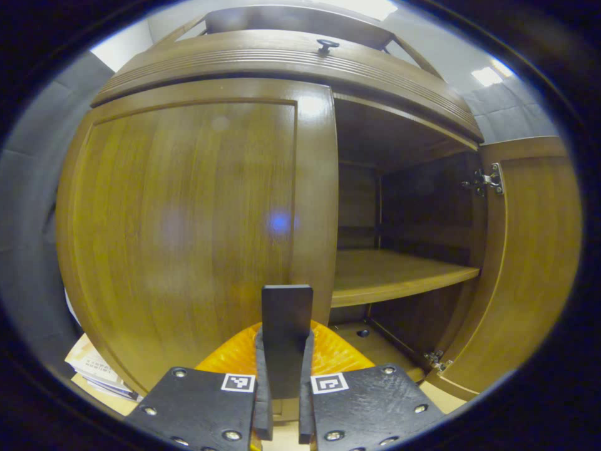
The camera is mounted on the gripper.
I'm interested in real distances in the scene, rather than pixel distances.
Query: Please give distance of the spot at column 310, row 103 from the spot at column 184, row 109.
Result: 112 mm
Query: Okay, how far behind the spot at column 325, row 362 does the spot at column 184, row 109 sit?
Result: 45 mm
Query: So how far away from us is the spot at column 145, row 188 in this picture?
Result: 118 mm
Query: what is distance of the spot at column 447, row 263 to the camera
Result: 298 mm
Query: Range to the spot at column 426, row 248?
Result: 384 mm
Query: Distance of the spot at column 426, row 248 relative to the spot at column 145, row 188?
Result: 490 mm
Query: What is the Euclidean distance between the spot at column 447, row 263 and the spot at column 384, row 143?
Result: 279 mm
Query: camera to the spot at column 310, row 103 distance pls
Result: 150 mm
